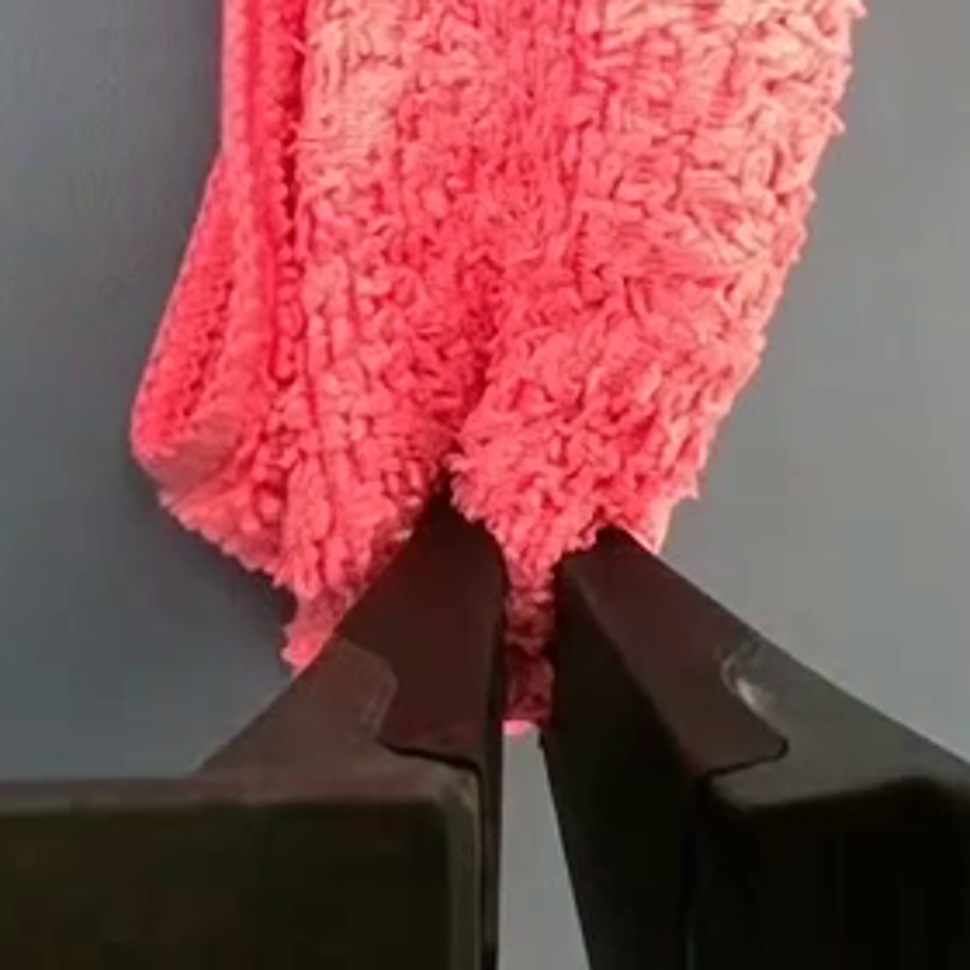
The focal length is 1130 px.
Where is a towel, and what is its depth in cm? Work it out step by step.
Pixel: (559, 136)
Edges: (215, 158), (805, 236)
Apparent size = √((805 − 215)² + (236 − 158)²) = 595 px
Real size ≈ 5.8 cm
Distance from the camera = focal length × real size / apparent size = 1130 × 5.8 / 595 = 11.0 cm
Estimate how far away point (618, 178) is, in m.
0.104
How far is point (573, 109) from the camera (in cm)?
10.5
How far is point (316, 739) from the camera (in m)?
0.063
